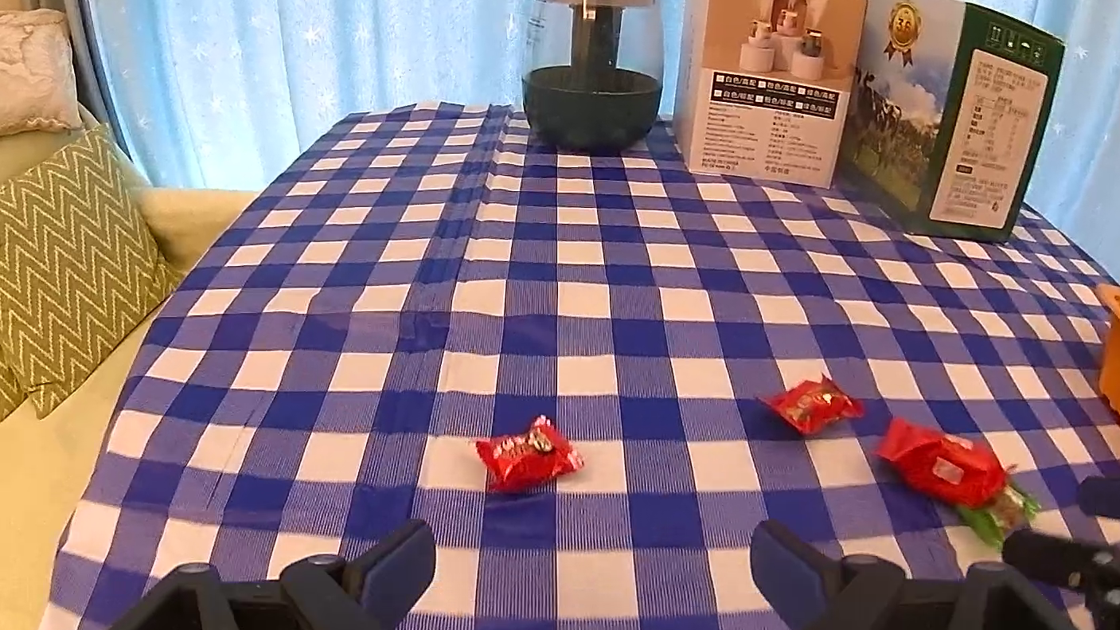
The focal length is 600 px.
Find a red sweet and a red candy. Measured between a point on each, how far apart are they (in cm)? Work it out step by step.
Red sweet: pixel (948, 468), depth ≈ 22.3 cm
Red candy: pixel (519, 460), depth ≈ 22.1 cm
Offset across the image ≈ 18.1 cm
Depth offset = 22.3 - 22.1 = 0.2 cm
Distance = sqrt(offset across the image^2 + depth offset^2) = sqrt(18.1^2 + 0.2^2) = 18.1 cm
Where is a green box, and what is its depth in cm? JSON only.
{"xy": [952, 84], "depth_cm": 34.2}
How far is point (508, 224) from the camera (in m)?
0.38
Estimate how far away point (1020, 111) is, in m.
0.35
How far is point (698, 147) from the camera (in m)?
0.47
